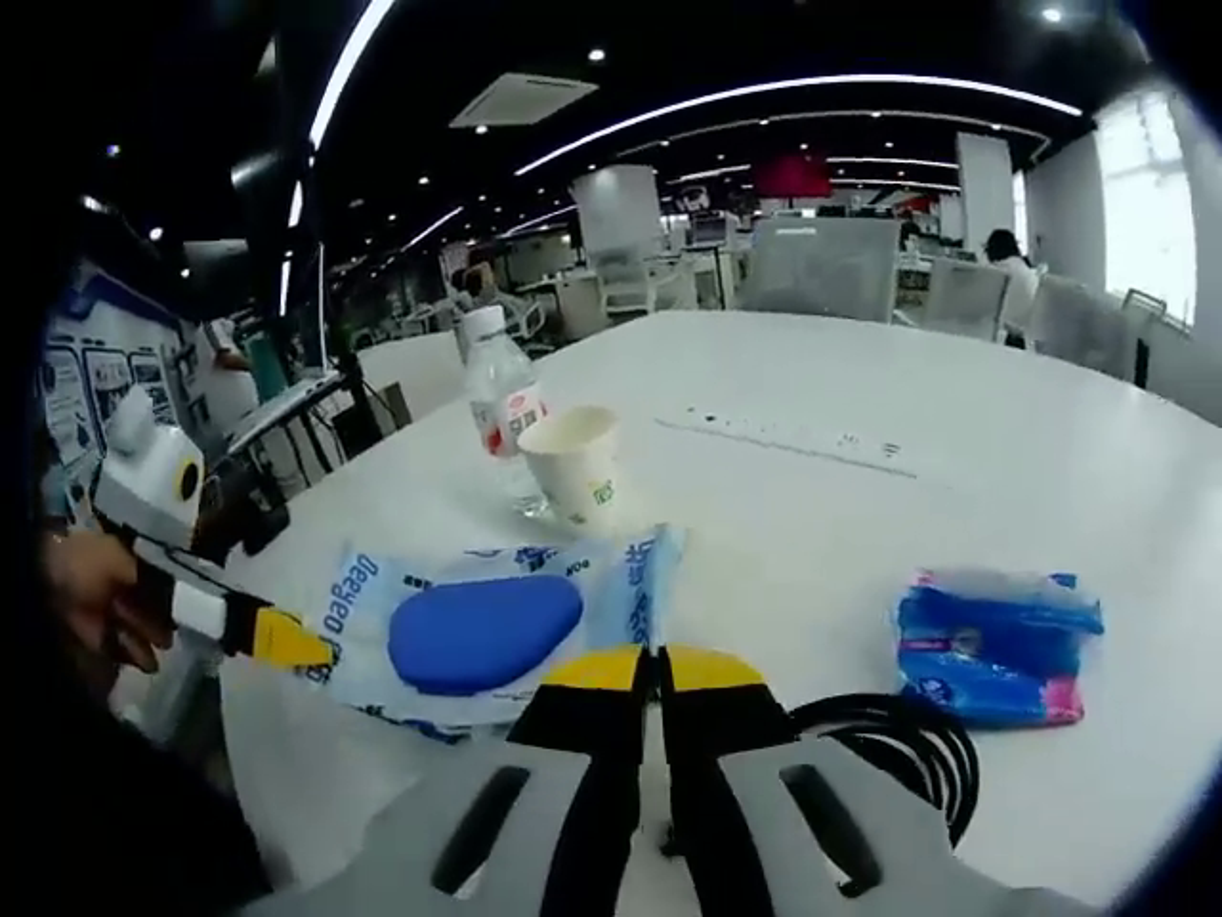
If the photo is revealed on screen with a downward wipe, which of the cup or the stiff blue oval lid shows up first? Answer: the cup
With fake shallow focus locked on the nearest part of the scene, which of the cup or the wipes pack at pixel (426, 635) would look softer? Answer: the cup
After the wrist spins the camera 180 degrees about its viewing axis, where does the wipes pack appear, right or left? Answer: right
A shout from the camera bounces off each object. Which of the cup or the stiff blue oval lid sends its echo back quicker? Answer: the stiff blue oval lid
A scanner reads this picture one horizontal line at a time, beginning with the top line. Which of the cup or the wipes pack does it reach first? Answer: the cup
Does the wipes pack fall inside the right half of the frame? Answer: no
